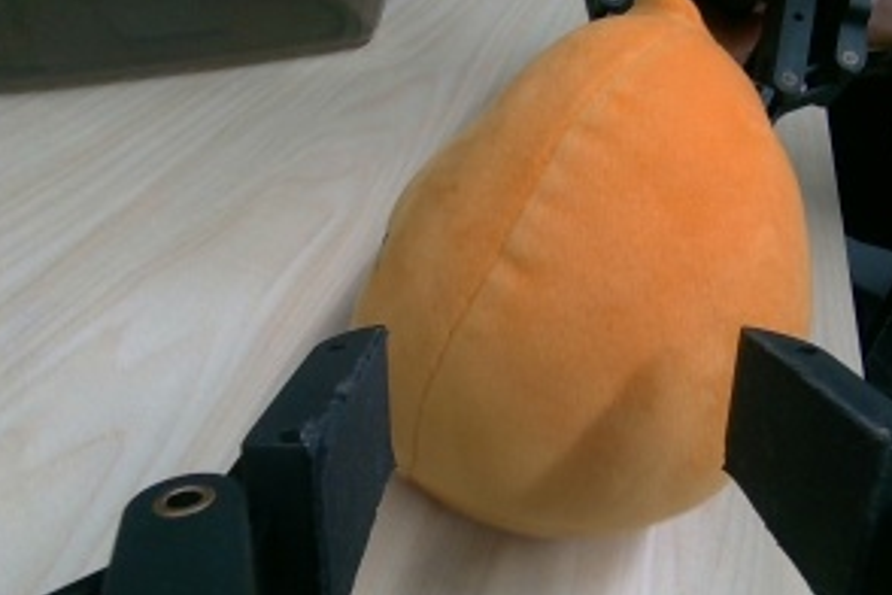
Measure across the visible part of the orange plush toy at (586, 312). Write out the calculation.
Physical span ≈ 12.4 cm
Edges: (410, 479), (774, 135)
Apparent span = √((774 - 410)² + (479 - 135)²) = 501 px
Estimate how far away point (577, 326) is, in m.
0.145
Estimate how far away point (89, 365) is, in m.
0.186
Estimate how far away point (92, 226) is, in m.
0.218
